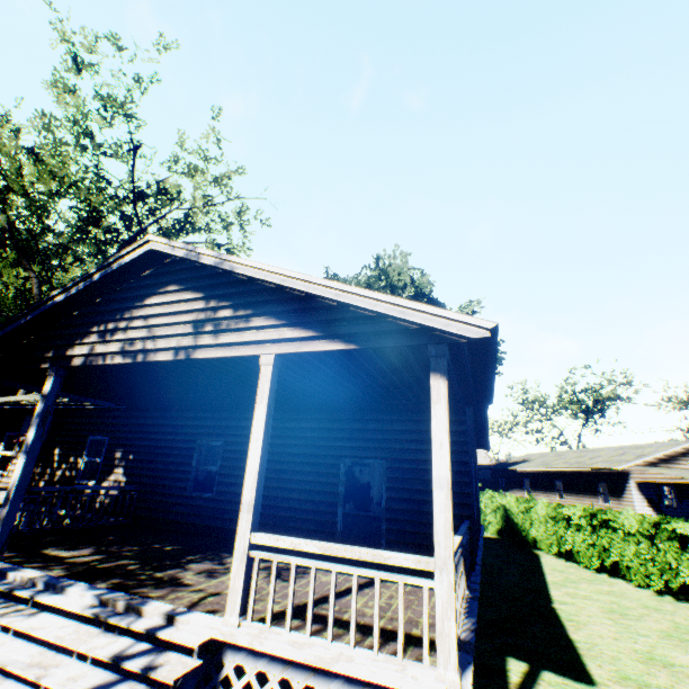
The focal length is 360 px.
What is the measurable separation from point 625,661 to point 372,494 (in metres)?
12.7

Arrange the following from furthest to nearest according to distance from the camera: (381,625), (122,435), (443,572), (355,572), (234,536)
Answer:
(122,435) > (234,536) > (381,625) > (355,572) > (443,572)

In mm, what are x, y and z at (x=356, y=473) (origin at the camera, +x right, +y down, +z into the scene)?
(632, 6869, 19318)

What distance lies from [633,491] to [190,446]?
2831 centimetres

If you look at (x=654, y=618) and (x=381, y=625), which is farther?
(x=654, y=618)

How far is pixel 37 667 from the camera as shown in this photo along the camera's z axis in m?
4.10

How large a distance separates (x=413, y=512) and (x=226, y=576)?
14.2ft

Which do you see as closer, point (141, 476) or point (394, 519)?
point (394, 519)

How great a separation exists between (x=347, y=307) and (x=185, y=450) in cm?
896

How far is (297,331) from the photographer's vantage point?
5439mm

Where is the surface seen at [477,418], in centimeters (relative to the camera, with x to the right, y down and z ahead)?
(602, 332, 1637)

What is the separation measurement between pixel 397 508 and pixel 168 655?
5.70 meters

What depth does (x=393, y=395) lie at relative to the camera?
25.2 ft

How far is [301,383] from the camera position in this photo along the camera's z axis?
23.4 ft

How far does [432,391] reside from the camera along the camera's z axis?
4447 mm

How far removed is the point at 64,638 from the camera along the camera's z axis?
14.3 feet

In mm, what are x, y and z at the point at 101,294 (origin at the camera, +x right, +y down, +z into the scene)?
(-4997, -1034, 7348)

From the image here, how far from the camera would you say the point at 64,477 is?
508 inches

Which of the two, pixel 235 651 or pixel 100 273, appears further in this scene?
pixel 100 273

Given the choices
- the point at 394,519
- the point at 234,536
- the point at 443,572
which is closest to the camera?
the point at 443,572

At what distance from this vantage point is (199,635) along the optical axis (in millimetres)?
4246

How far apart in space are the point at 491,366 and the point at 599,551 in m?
13.3

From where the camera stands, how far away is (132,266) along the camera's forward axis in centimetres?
696
